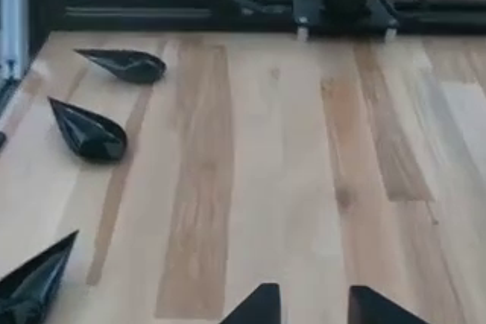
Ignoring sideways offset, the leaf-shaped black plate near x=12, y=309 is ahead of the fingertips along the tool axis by 0.187 metres.
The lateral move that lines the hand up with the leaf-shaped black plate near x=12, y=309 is 0.178 metres left.
